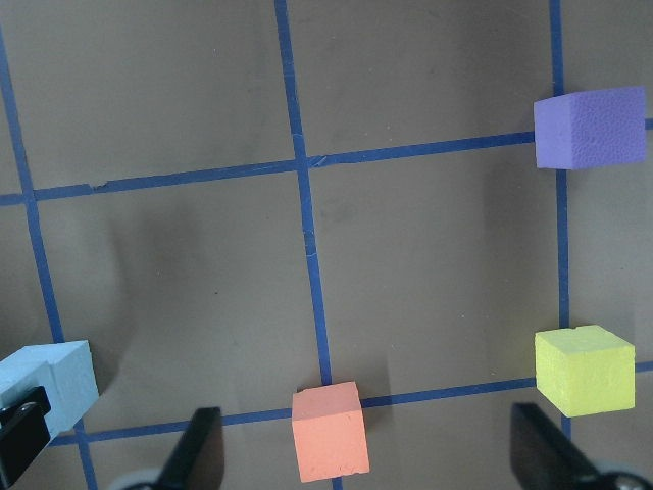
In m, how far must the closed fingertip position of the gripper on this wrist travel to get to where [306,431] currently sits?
0.271

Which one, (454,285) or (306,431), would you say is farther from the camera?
(454,285)

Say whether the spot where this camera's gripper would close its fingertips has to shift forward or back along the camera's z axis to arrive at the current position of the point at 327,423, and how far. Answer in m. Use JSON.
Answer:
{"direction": "forward", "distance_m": 0.248}

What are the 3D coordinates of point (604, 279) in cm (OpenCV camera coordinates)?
(26.8, 3.3, 46.0)

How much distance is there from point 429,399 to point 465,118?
0.895 feet

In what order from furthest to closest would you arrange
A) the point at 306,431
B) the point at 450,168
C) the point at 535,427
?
1. the point at 450,168
2. the point at 306,431
3. the point at 535,427

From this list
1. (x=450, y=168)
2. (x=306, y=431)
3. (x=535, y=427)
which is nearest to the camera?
(x=535, y=427)

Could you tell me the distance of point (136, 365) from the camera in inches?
17.97

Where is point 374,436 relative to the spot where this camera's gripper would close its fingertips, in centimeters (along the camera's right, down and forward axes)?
(3.5, 13.5, 31.8)

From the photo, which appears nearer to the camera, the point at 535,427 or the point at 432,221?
the point at 535,427

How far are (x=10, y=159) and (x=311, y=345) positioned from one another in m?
0.320

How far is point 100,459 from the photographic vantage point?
1.547 feet

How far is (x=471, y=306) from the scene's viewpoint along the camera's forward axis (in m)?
0.459

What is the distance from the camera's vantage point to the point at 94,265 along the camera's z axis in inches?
17.26

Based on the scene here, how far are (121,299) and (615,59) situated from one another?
1.646ft

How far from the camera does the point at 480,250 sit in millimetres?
450

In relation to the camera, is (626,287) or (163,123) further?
(626,287)

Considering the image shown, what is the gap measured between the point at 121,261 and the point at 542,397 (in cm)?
43.1

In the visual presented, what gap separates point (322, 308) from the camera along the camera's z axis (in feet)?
1.489

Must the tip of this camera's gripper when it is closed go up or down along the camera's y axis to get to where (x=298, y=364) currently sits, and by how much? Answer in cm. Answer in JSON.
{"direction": "down", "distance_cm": 5.9}

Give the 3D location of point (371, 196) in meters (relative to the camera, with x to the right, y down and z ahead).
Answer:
(0.040, -0.045, 0.437)

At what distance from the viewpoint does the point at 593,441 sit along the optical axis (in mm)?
489

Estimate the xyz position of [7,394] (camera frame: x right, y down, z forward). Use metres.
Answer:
(-0.232, 0.108, 0.341)

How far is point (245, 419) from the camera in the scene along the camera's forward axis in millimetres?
470

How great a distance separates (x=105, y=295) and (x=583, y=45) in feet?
1.609

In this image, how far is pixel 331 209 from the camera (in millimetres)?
438

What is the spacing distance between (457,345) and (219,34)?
0.360 meters
